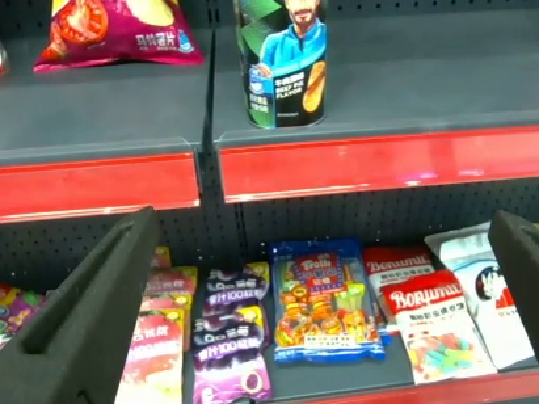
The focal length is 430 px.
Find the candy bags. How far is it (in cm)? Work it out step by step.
Location: (327, 301)
Endpoints: (275, 303), (370, 298)
Size in the image = √((370 - 275)² + (303 - 298)²) = 95 px
Real size ≈ 15.1 cm
Depth = focal length · real size / size in the image = 430 · 15.1 / 95 = 68.3 cm
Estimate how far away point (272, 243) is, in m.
0.776
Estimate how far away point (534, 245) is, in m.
0.111
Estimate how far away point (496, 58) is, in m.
0.437
